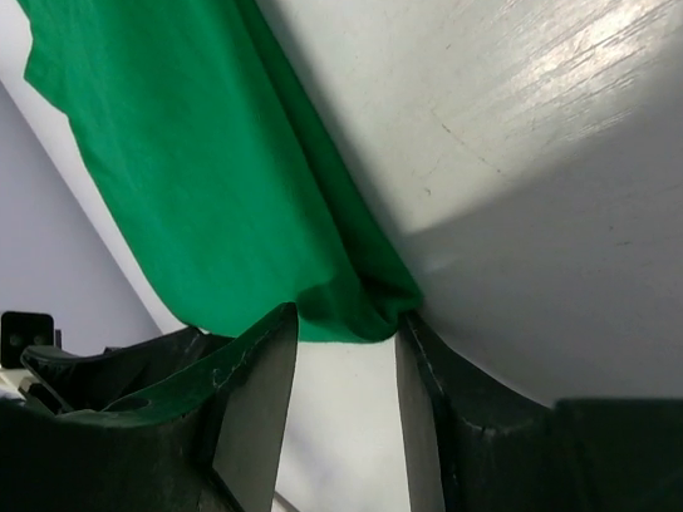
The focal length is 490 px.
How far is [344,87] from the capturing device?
4.62 inches

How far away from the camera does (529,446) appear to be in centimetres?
3.9

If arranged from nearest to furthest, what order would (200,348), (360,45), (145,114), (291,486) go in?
(360,45), (145,114), (200,348), (291,486)

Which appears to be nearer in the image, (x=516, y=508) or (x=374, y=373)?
(x=516, y=508)

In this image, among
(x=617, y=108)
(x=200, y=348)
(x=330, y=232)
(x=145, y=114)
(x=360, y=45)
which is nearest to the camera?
(x=617, y=108)

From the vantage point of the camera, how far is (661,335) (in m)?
0.084

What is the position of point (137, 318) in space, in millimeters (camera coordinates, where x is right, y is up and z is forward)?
(-312, -95, 768)

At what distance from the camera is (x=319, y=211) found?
13.3 centimetres

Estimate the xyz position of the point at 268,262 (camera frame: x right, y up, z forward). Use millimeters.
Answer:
(-25, -2, 168)

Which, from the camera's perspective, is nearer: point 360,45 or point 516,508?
point 516,508

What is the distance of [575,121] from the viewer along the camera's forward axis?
0.250ft

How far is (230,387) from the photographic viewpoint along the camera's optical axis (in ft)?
0.280

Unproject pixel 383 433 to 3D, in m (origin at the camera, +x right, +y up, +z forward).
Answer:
(0.019, -0.079, 0.218)

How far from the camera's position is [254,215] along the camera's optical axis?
0.518 feet

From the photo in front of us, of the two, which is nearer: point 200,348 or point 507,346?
point 507,346

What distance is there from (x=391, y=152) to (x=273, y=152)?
0.032m

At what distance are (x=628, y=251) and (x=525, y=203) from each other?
0.066ft

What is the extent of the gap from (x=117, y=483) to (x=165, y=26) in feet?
0.432

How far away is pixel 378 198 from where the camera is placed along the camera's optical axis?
130mm

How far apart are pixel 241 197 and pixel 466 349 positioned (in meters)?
0.084

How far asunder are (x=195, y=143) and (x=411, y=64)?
0.095m

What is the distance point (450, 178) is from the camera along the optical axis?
105mm

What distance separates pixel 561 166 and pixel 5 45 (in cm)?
60.5
